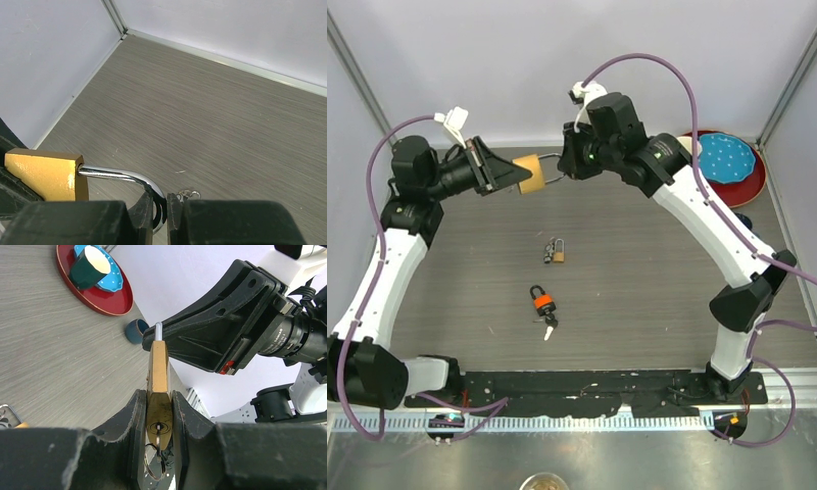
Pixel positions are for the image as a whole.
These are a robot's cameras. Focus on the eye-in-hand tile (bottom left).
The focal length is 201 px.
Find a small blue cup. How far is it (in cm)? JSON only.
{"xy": [137, 330], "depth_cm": 69.3}
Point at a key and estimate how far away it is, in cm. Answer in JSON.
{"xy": [159, 430], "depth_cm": 12.9}
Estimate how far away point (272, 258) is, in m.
0.178
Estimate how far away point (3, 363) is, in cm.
38.9
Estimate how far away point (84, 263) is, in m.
0.533
